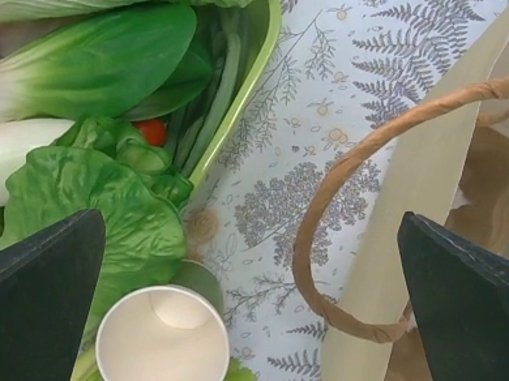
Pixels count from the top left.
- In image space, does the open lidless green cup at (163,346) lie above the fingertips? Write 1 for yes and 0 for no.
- 0
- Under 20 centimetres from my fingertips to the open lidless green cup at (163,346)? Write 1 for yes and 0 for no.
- 0
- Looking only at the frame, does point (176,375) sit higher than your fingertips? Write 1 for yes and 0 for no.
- 0
